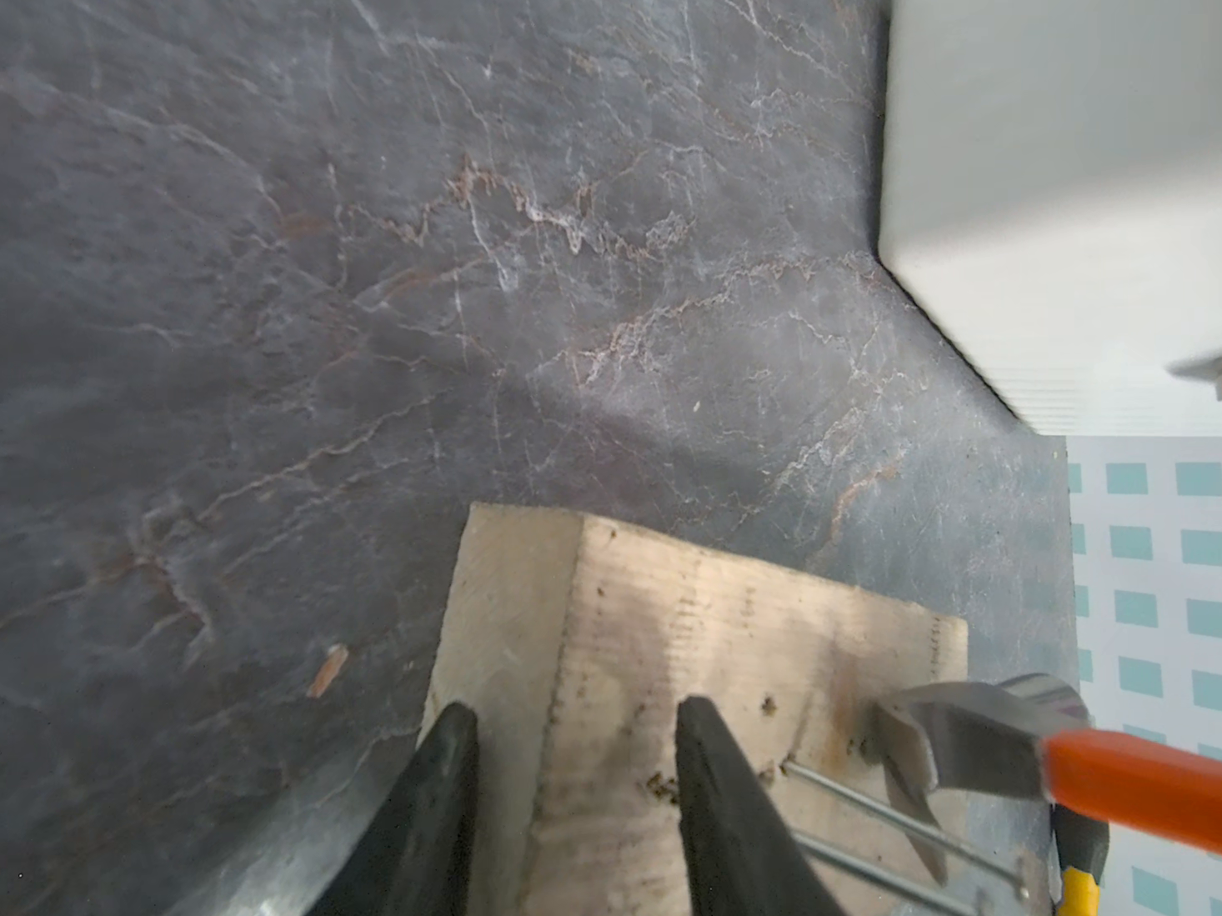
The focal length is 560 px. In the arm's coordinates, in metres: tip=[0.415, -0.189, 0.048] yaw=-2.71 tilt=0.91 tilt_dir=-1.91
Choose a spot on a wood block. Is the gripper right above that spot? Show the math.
Wood block: at (603, 620)
Spot straight below the gripper: (575, 737)
Offset right in the image ≈ 0.001 m
Offset up in the image ≈ 0.019 m
Image right, in the arm's axes = (cos(yaw), sin(yaw)) = (cos(-2.71), sin(-2.71)) = (-0.908, -0.418)
Image up, in the arm's axes = (-sin(yaw), cos(yaw)) = (0.418, -0.908)
Move = offset right * image right + offset up * image up = 0.001 * (-0.908, -0.418) + 0.019 * (0.418, -0.908) = (0.007, -0.018) m
Target = tip + move = (0.415, -0.189) + (0.007, -0.018) = (0.422, -0.207) m
Distance to move = sqrt(0.007^2 + (-0.018)^2) = 0.019 m
Lined up (within 0.02 m)? 0.019 < 0.02, so yes
